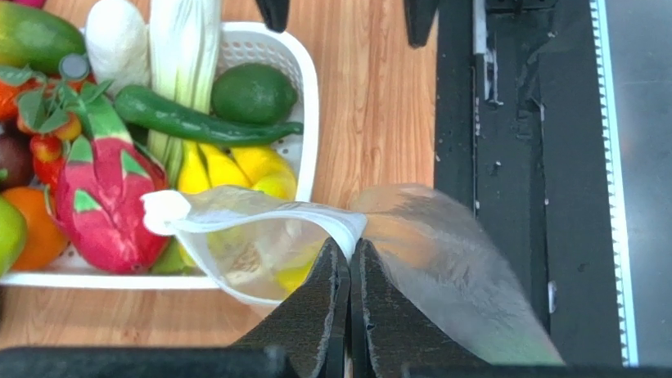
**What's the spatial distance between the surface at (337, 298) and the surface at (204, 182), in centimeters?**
Looks like 40.2 cm.

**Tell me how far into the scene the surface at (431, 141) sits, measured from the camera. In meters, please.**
It's roughly 0.512 m from the lens.

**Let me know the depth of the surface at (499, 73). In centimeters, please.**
That's 52.2 cm.

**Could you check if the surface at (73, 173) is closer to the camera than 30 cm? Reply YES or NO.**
NO

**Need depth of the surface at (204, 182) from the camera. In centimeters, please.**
48.6 cm, roughly.

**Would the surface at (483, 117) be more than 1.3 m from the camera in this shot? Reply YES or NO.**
NO

